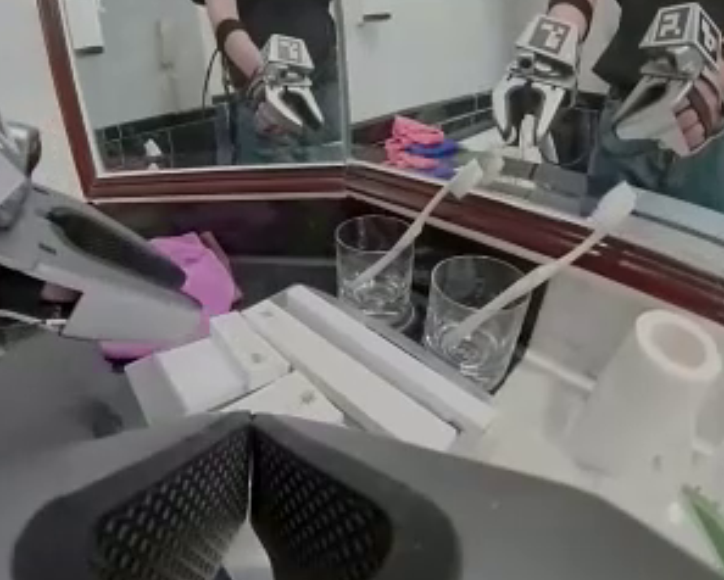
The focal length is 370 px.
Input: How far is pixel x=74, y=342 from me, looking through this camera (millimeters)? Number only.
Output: 332
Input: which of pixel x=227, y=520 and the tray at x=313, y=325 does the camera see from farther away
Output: tray at x=313, y=325
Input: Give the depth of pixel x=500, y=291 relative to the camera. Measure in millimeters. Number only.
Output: 311
